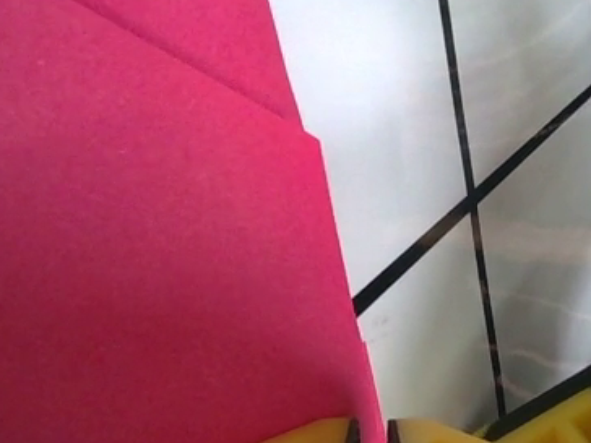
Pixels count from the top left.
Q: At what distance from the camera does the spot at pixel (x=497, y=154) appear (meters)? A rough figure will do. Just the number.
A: 0.15
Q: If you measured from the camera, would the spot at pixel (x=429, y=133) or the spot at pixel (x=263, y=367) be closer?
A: spot at pixel (x=263, y=367)
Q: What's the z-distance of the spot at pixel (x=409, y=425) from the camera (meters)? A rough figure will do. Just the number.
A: 0.08
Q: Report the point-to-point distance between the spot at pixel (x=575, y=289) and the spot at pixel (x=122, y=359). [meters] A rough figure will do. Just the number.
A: 0.17
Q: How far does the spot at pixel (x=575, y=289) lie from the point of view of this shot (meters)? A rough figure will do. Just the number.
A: 0.20
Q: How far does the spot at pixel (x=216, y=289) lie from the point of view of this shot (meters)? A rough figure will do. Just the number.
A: 0.08
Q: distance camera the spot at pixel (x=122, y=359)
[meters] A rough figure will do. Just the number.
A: 0.07
